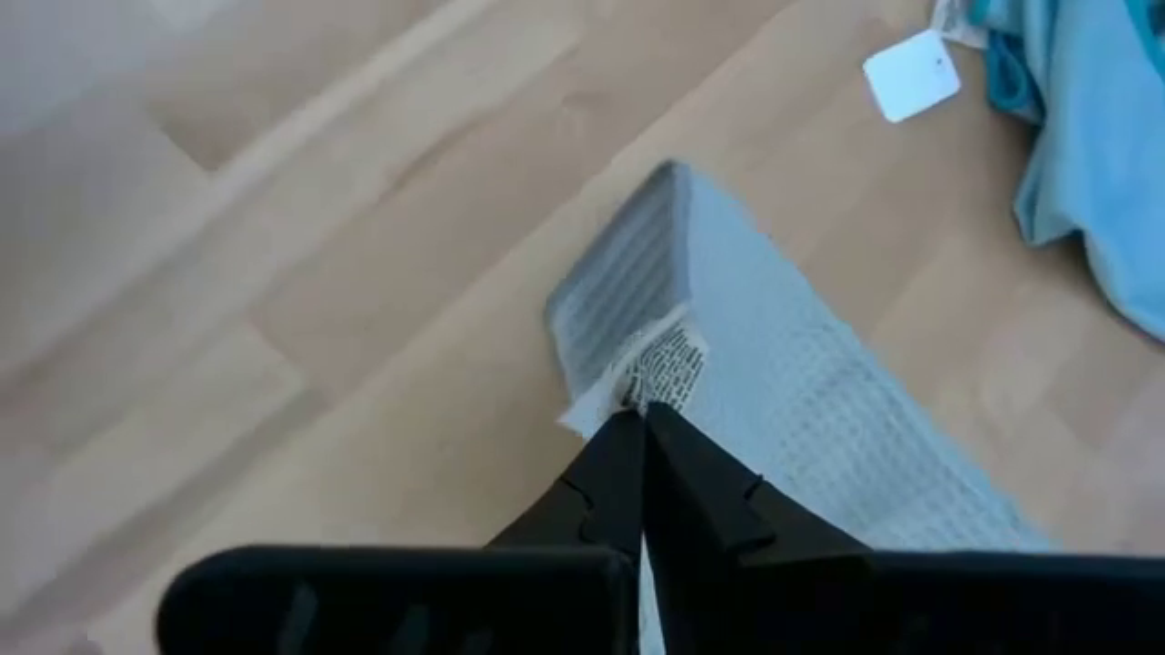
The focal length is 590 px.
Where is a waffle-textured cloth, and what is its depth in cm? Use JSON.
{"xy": [863, 461], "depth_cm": 26.9}
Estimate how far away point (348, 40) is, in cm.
23.9
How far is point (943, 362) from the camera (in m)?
0.30
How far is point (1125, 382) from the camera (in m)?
0.33
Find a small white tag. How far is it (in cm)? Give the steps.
Position in the image: (912, 73)
Opposite edges: (896, 46), (927, 108)
Apparent size = √((927 - 896)² + (108 - 46)²) = 69 px
Real size ≈ 3.7 cm
Depth = focal length × real size / apparent size = 590 × 3.7 / 69 = 31.6 cm
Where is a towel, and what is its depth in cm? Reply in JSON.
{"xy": [1074, 48], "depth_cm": 28.4}
